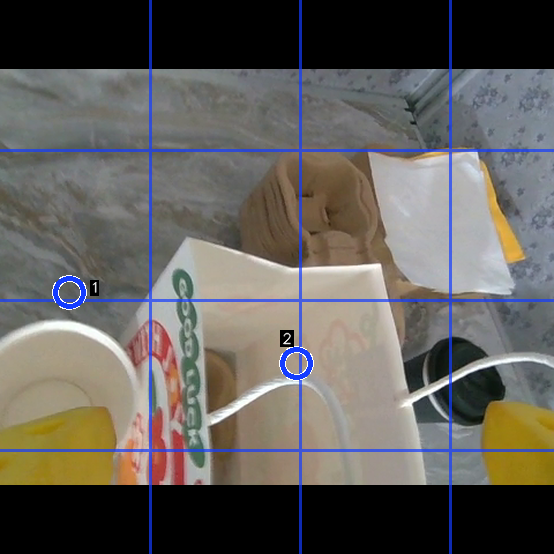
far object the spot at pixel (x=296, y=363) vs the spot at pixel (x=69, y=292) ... The spot at pixel (x=69, y=292)
